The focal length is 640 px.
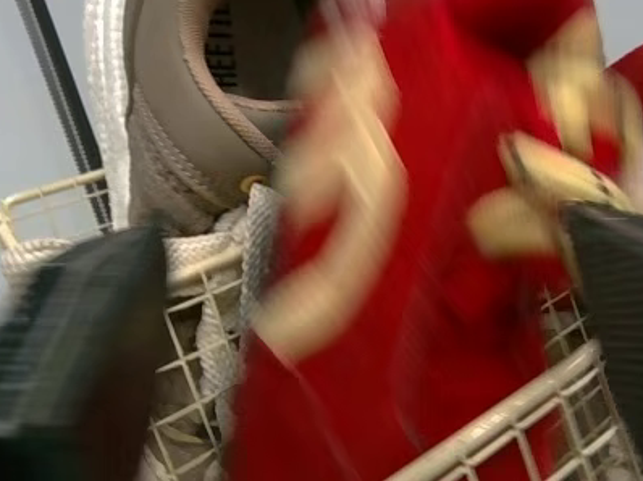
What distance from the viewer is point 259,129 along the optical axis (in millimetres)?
185

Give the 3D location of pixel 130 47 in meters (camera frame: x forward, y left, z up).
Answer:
(0.212, 0.065, 0.066)

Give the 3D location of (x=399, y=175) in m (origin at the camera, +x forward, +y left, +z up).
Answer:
(0.146, -0.018, 0.015)

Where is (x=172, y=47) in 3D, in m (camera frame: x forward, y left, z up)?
(0.190, 0.046, 0.059)

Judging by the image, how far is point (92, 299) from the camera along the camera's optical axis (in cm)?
7.1

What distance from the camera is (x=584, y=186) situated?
0.130 metres

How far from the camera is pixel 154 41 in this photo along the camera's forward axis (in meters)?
0.196

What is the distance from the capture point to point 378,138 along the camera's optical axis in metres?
0.149

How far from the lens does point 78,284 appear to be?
0.073m

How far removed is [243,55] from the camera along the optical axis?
224mm

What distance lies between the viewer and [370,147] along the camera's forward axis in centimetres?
14.9

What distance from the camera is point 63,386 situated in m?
0.062
